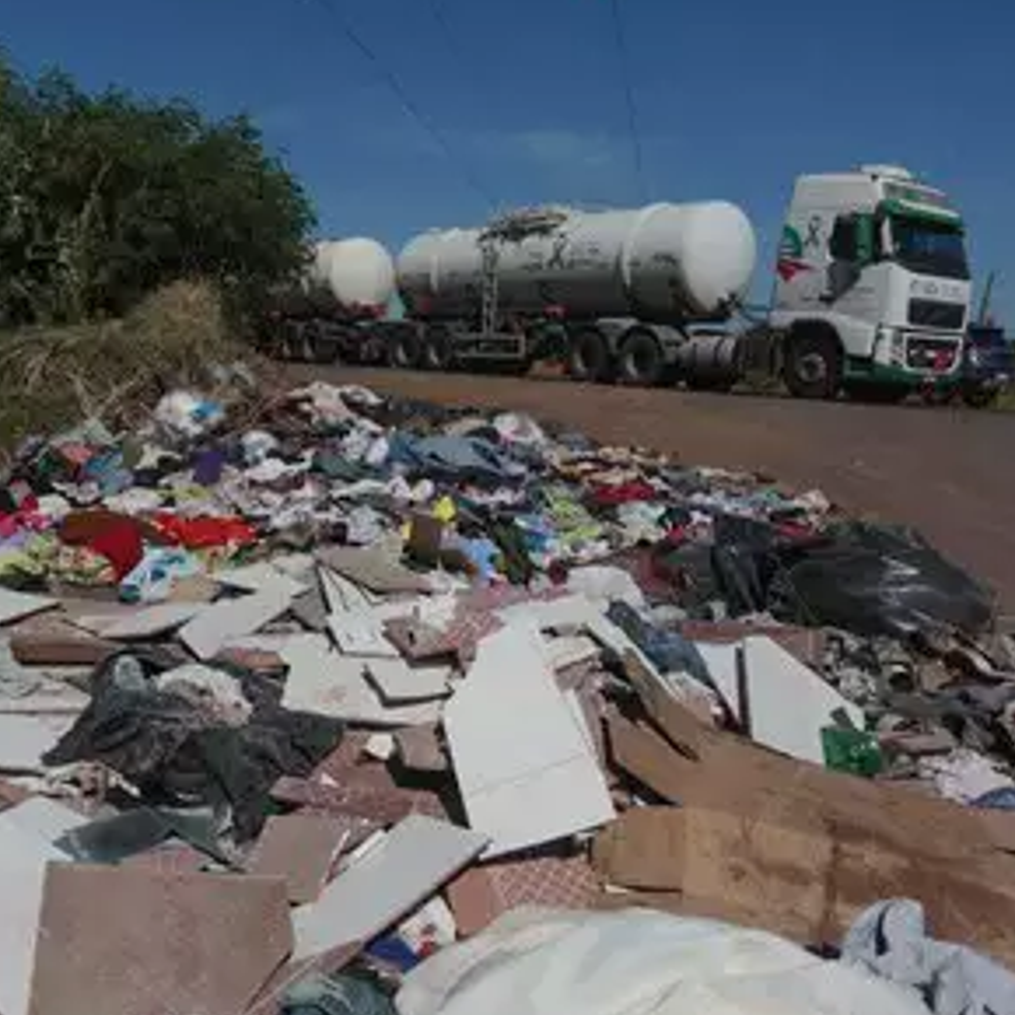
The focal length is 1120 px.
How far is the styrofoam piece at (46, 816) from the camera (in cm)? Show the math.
Endpoints: (3, 813), (89, 819)
Real size ≈ 24.4 cm
Apparent size = √((89 − 3)² + (819 − 813)²) = 86 px
Depth = focal length × real size ÷ apparent size = 1120 × 24.4 ÷ 86 = 317.8 cm
